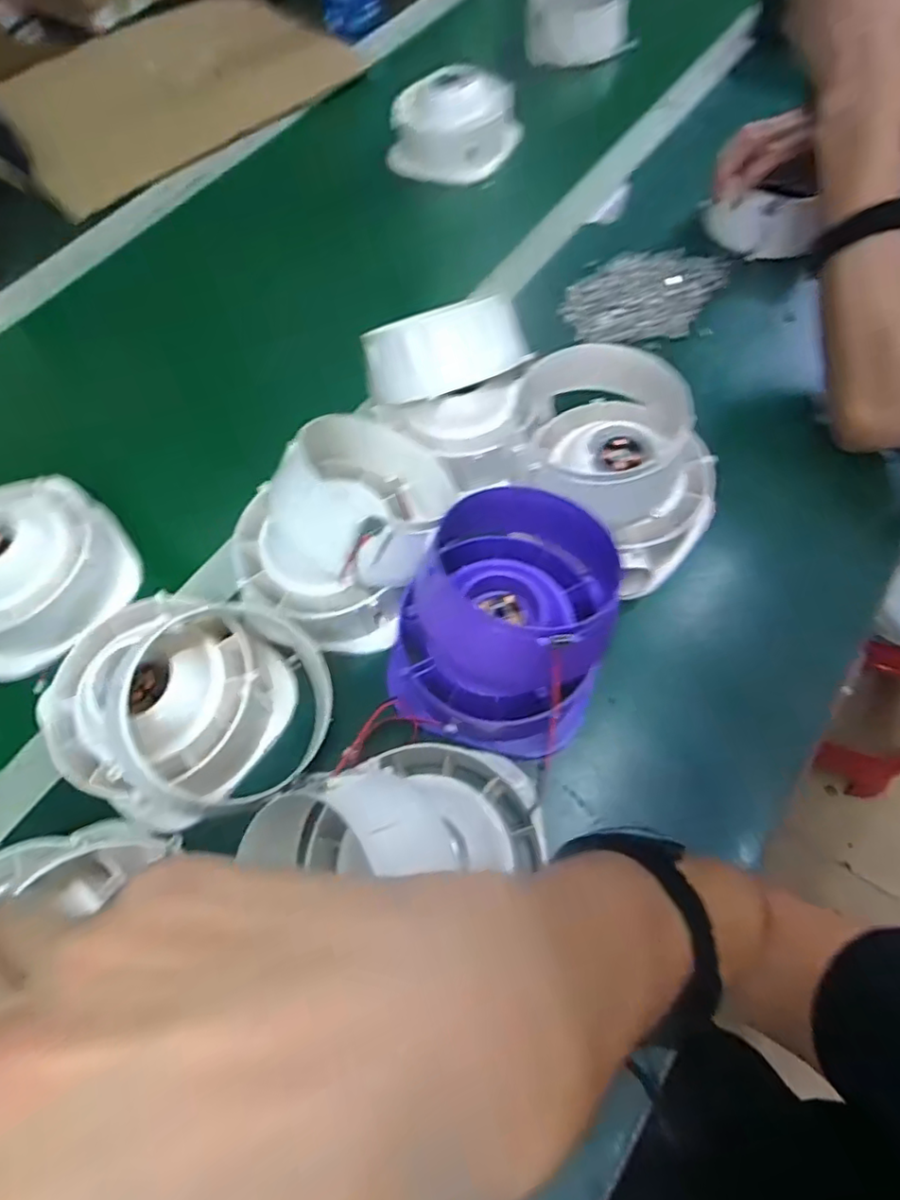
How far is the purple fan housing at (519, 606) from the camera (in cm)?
36.9
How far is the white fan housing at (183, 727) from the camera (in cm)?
39.1
